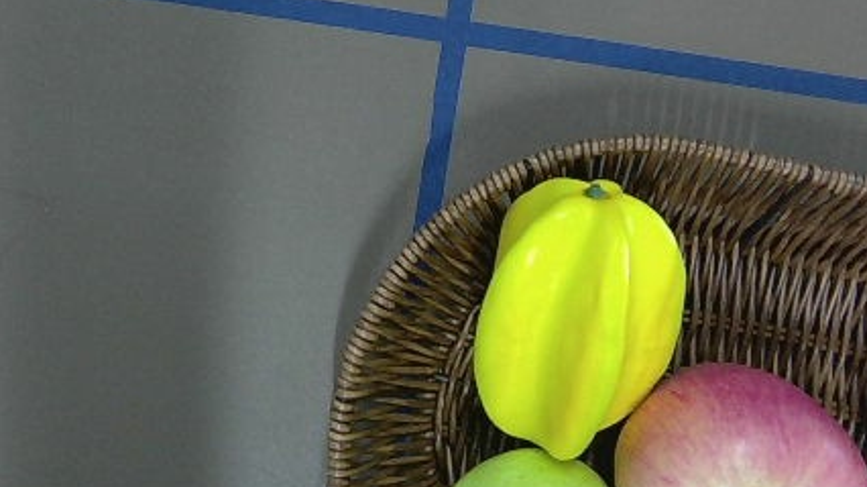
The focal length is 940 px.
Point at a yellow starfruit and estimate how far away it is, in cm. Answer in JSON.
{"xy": [579, 316], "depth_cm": 31.1}
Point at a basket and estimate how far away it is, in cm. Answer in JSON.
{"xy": [823, 274], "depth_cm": 37.4}
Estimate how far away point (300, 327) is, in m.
0.38
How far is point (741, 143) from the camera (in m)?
0.38
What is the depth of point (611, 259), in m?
0.31
